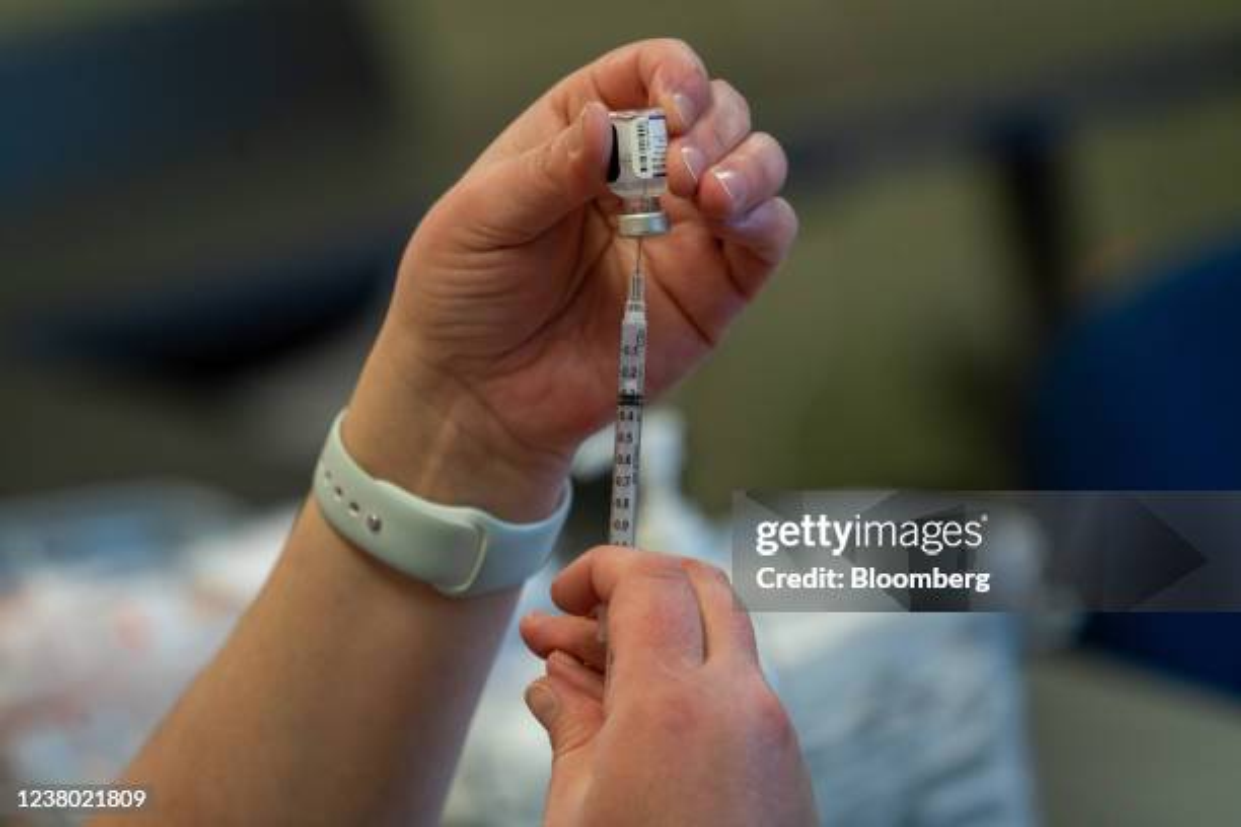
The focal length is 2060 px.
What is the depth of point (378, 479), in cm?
62.6
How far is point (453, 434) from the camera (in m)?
0.623
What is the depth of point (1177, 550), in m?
0.606
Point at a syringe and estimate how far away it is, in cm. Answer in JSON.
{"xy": [629, 408], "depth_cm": 58.4}
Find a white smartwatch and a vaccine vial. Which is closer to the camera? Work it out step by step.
White smartwatch: at (430, 530), depth ~ 61.6 cm
Vaccine vial: at (639, 171), depth ~ 54.3 cm
Comparison: 54.3 < 61.6
Answer: vaccine vial
